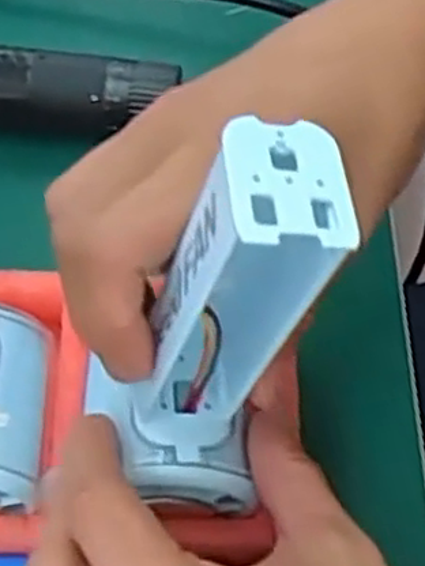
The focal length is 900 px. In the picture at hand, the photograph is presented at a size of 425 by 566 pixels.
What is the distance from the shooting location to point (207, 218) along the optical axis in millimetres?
194

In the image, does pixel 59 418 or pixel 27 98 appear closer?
pixel 59 418

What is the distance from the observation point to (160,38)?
1.432 feet

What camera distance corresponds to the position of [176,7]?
0.427m

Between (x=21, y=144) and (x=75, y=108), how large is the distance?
0.105ft

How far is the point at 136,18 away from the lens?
0.436m

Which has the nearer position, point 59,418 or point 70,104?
point 59,418

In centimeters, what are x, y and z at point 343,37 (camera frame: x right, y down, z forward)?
(3.6, -6.7, 24.5)

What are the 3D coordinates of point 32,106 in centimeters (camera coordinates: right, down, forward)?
(-7.6, -7.4, 37.2)

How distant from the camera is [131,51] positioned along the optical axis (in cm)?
44.2

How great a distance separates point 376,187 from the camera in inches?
9.47

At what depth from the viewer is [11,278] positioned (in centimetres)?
30.6

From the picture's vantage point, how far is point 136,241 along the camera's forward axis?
0.212 meters

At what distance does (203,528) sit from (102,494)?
2.42 inches

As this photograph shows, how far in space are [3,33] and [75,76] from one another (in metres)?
0.098

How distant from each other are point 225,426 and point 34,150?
17.8 centimetres

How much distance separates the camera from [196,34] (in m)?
0.432

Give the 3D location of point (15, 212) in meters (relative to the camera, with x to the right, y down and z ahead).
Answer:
(-0.087, -0.031, 0.389)

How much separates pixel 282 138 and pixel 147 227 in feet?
0.138
